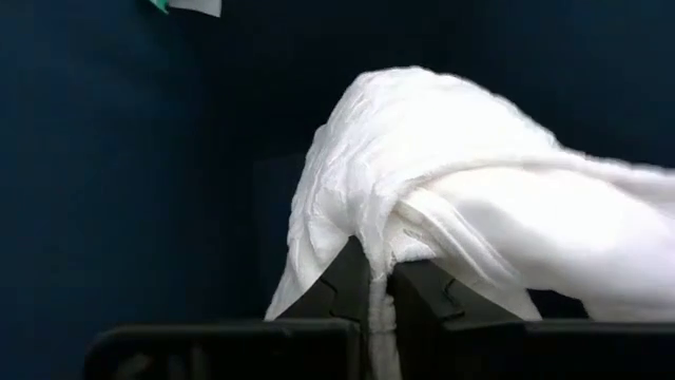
Prompt: Taking 8 cm as the threshold, is point (47, 291) beyond it from the camera? (Y/N)
Response: Y

Prompt: Taking 30 cm as the threshold, is point (6, 80) beyond it from the camera? (Y/N)
Response: N

Prompt: Taking 5 cm as the threshold, is point (39, 334) beyond it from the camera? (Y/N)
Response: Y

Prompt: Taking 10 cm as the threshold, is point (191, 119) beyond it from the camera? (Y/N)
Response: Y

Prompt: Taking 8 cm as the threshold, is point (77, 120) beyond it from the camera? (Y/N)
Response: Y

